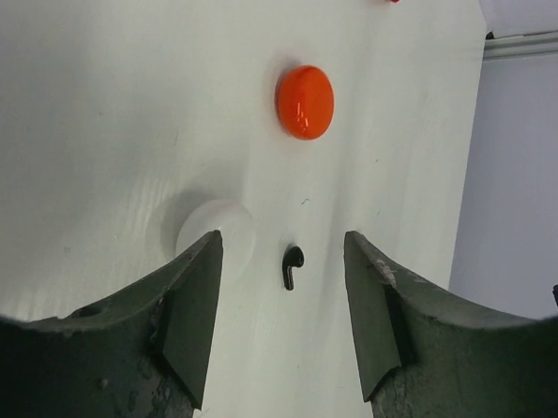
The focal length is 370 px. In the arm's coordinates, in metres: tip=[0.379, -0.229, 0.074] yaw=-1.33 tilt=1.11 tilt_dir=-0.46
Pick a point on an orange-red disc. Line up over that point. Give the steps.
Orange-red disc: pixel (306, 95)
Where the gripper would land: (183, 220)
Error right in the image ≈ 0.081 m
Error up in the image ≈ 0.069 m
Image right, in the arm's axes = (cos(yaw), sin(yaw)) = (cos(-1.33), sin(-1.33)) = (0.238, -0.971)
Image up, in the arm's axes = (-sin(yaw), cos(yaw)) = (0.971, 0.238)
Move = error right · image right + error up · image up = 0.081 · (0.238, -0.971) + 0.069 · (0.971, 0.238) = (0.086, -0.062) m
Target = tip + move = (0.379, -0.229) + (0.086, -0.062) = (0.465, -0.291) m
Distance to move = √(0.086² + (-0.062)²) = 0.106 m
Lined up before the move (within 0.02 m)? 0.106 ≥ 0.02, so no
